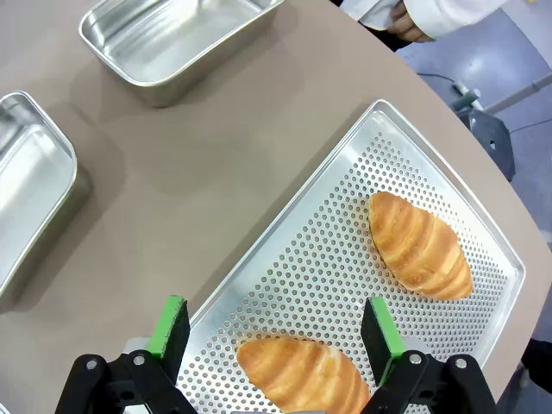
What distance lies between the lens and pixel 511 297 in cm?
31.3

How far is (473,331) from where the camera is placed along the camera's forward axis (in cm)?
29.8

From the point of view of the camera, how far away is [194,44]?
0.909ft

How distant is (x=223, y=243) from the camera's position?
0.851ft

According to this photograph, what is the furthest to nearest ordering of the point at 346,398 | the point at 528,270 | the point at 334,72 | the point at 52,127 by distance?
the point at 528,270 → the point at 334,72 → the point at 346,398 → the point at 52,127

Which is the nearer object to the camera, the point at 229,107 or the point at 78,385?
the point at 78,385

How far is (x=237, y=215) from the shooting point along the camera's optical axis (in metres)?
0.265

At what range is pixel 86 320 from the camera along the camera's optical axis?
0.737ft

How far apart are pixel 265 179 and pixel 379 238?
4.52 inches

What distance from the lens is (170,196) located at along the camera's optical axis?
0.256m

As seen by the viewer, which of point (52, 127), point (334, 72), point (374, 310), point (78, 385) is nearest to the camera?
point (78, 385)

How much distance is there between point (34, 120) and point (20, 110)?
0.069ft

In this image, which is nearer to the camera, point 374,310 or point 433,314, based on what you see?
point 374,310

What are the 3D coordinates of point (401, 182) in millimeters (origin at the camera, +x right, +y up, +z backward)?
(128, 32, -303)

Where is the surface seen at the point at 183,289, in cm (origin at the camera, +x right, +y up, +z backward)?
(-7.8, -6.3, -24.7)

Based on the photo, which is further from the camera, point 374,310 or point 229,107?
point 229,107

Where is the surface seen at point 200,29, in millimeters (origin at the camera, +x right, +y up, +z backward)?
(-79, 192, -281)

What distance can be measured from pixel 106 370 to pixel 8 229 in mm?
243

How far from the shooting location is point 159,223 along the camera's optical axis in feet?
0.823

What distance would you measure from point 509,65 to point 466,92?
96.5cm

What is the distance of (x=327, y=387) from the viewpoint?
8.31 inches

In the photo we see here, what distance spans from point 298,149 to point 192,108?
10.6 cm

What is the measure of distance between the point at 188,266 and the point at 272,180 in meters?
0.104
